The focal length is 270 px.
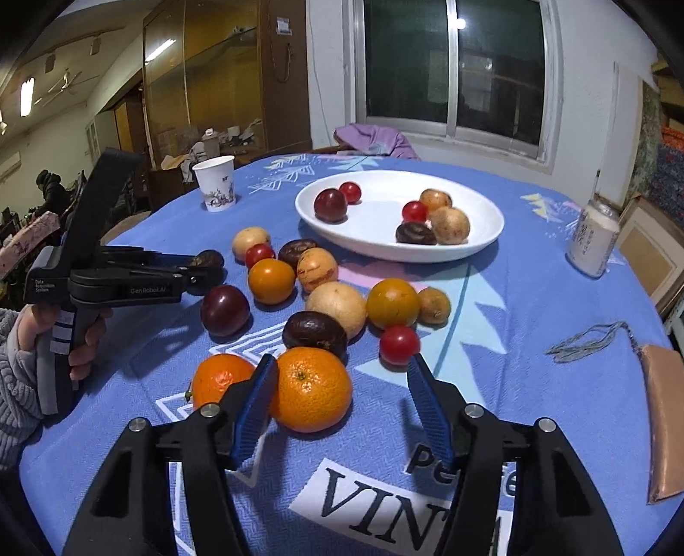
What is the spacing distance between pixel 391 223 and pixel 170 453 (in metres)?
0.306

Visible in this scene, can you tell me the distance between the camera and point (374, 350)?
17.6 centimetres

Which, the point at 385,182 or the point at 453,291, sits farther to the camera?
the point at 385,182

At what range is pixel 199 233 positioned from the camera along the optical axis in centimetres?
33.8

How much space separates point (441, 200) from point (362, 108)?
55.49 inches

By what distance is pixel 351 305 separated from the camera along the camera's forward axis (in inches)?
6.92

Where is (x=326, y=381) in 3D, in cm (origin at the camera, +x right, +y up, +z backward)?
(-0.7, -4.9, -12.0)

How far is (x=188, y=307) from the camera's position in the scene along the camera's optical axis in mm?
216

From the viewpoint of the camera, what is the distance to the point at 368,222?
12.44 inches

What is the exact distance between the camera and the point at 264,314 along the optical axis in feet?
0.685

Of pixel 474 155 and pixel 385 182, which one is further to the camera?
pixel 474 155

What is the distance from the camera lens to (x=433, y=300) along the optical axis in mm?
182

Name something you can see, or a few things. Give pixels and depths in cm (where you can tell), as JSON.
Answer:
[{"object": "tan pouch", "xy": [665, 422]}, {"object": "drink can", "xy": [594, 239]}, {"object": "purple cloth", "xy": [375, 140], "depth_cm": 107.2}]

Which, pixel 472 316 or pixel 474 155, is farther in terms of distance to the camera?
pixel 474 155

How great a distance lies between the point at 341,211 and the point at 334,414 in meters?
0.231

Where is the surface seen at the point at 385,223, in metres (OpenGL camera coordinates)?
(0.052, 0.066, -0.315)

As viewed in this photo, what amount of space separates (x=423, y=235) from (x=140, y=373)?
27.2 centimetres

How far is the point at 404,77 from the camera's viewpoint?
1160 millimetres
